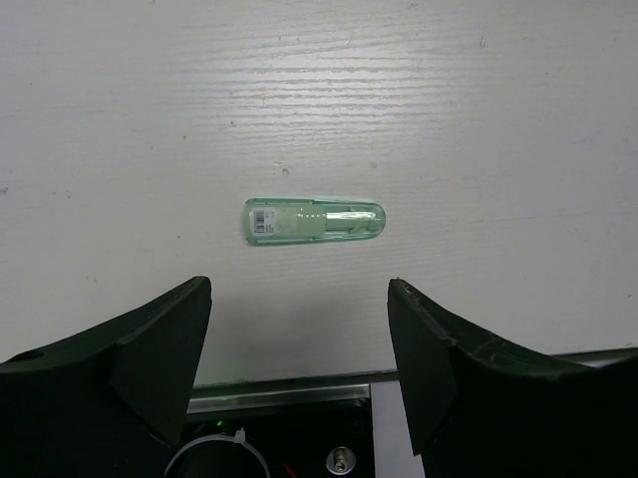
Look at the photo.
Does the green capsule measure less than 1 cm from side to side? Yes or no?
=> no
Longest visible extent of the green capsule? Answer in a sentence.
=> That's around 8.5 cm.
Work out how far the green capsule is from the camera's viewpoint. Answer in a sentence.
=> It's about 23.0 cm away.
